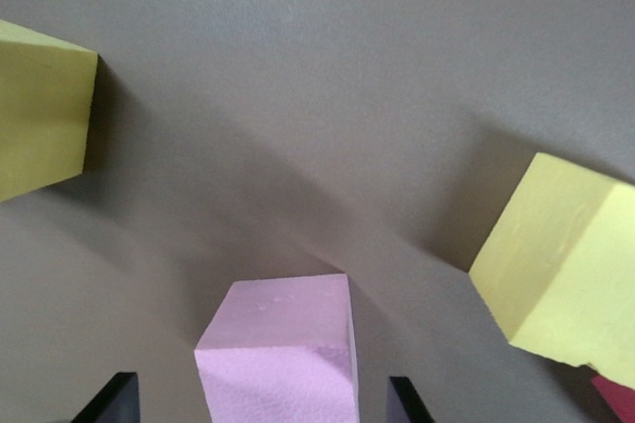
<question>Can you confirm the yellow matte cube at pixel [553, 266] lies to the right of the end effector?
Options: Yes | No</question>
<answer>Yes</answer>
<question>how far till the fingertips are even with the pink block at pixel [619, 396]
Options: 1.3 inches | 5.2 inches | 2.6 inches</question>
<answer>1.3 inches</answer>
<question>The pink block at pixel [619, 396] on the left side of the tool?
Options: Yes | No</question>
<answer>No</answer>
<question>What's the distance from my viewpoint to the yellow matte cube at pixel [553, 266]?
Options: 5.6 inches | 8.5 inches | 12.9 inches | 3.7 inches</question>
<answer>5.6 inches</answer>
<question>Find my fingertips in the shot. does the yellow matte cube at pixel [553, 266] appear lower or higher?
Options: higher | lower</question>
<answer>higher</answer>
